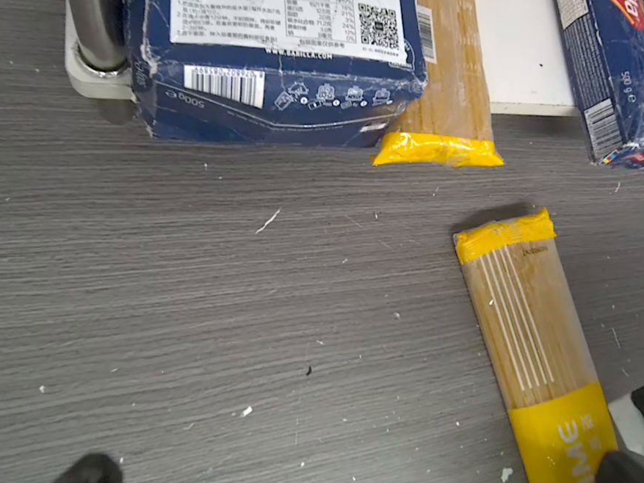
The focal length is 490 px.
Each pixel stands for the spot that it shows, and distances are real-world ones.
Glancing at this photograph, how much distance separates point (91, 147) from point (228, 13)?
0.501 feet

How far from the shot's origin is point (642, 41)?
1.187ft

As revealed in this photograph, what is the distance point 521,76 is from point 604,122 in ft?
0.230

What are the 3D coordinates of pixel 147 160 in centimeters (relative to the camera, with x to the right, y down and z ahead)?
(-11.7, -5.3, 33.7)

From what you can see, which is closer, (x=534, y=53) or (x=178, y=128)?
(x=178, y=128)

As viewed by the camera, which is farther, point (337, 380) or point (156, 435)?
point (337, 380)

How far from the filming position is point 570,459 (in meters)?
0.332

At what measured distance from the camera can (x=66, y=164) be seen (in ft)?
1.052

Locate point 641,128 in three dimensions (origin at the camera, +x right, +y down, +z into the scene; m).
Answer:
(0.233, -0.077, 0.343)

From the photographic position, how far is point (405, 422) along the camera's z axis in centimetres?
34.8

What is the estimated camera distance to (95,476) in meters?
0.097

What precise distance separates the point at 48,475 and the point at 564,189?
0.438m

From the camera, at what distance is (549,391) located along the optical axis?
341 mm

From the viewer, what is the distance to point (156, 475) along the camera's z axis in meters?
0.297

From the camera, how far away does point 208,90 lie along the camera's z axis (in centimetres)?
22.5

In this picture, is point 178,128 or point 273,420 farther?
point 273,420

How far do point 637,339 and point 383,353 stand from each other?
24.5 centimetres

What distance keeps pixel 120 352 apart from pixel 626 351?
0.401 metres

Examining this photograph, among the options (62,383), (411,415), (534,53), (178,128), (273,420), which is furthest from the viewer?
(534,53)

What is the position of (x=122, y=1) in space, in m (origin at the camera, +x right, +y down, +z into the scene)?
(-0.097, -0.111, 0.240)

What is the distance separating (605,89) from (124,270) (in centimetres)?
36.5

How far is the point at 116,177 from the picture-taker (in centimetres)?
32.8

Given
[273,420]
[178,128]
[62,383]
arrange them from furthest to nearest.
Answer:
1. [273,420]
2. [62,383]
3. [178,128]
